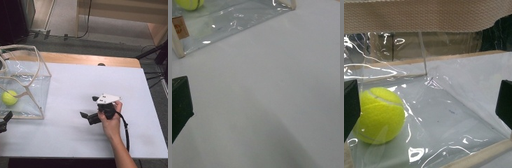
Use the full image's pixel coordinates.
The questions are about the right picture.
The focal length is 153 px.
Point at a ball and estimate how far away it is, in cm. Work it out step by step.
Position in the image: (381, 115)
Opposite edges: (374, 144), (386, 89)
Apparent span = √((386 − 374)² + (144 − 89)²) = 56 px
Real span ≈ 7.0 cm
Depth = focal length × real span ÷ apparent span = 153 × 7.0 ÷ 56 = 19.1 cm
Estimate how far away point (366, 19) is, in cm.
11.8
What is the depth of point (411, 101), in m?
0.29
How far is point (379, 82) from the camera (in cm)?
35.7
